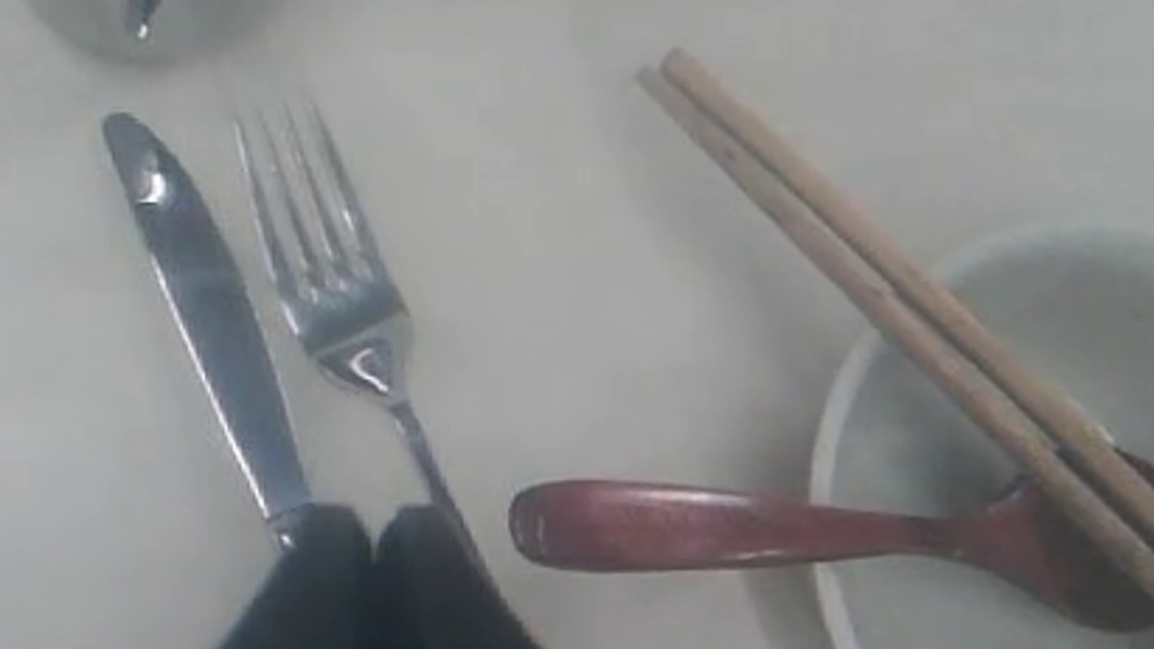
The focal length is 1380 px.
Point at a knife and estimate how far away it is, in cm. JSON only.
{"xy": [209, 321], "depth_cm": 31.6}
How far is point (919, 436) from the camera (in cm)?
31.8
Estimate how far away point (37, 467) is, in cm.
30.4
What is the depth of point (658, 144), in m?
0.346
